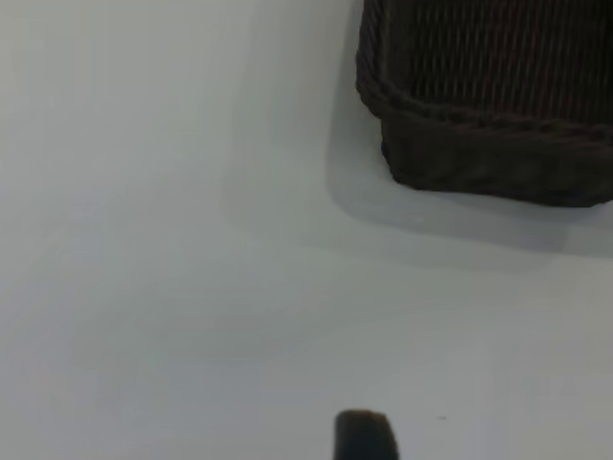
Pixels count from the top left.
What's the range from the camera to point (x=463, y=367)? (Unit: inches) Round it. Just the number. 20
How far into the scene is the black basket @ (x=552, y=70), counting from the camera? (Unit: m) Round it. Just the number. 0.59
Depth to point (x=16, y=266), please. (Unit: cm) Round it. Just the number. 52
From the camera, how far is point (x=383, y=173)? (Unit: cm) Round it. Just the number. 56
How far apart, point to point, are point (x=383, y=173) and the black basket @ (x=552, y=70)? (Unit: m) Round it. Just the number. 0.13
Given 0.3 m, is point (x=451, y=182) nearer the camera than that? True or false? False.
